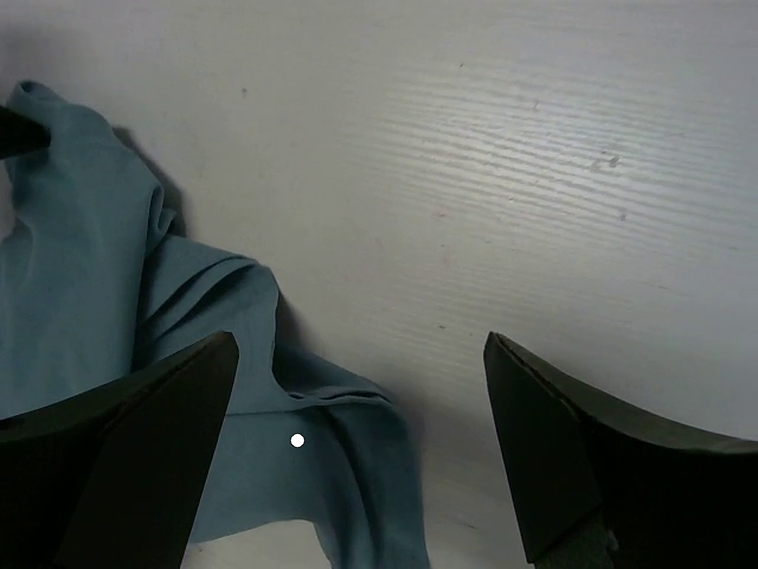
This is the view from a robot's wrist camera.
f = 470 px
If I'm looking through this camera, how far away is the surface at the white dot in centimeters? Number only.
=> 21.4
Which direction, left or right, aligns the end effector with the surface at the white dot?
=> left
